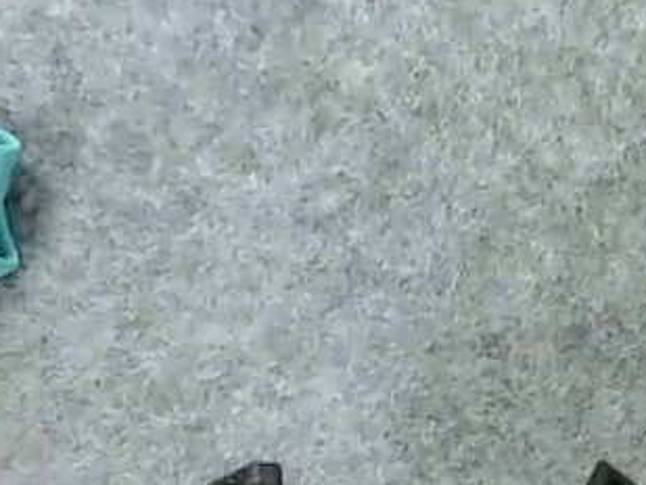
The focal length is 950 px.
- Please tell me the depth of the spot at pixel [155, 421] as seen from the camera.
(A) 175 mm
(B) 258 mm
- (A)
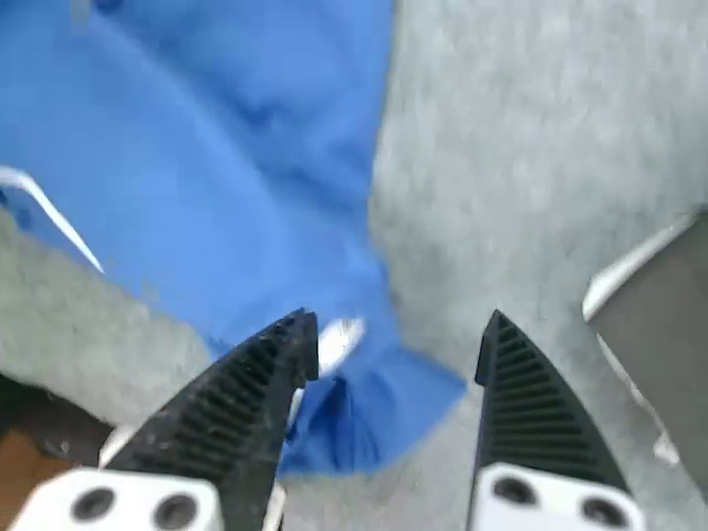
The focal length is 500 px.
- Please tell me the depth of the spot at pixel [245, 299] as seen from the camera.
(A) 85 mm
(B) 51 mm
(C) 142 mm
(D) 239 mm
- (D)
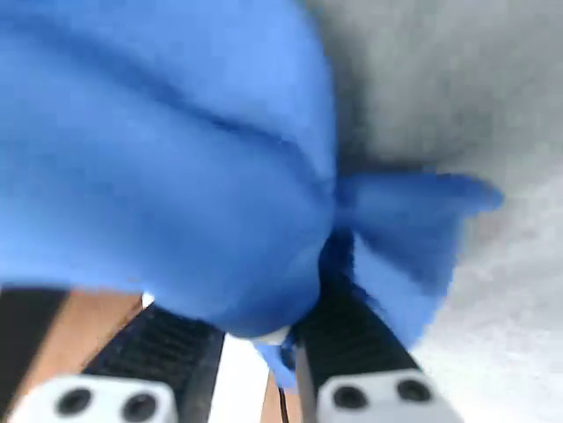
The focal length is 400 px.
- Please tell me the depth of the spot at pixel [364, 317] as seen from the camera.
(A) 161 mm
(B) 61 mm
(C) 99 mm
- (C)
